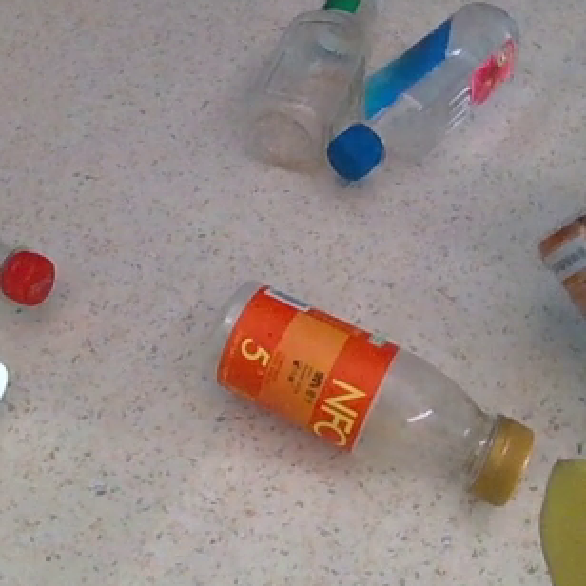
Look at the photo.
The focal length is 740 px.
Operator: camera fixed. does the red cap seen at (27, 273) move left or right to get centred horizontally? Return JSON.
Robot: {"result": "right"}
Operator: The gripper's maximum opening is 61 millimeters. Is the red cap seen at (27, 273) narrow enough to go between the fingers? Return JSON.
Robot: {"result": true}
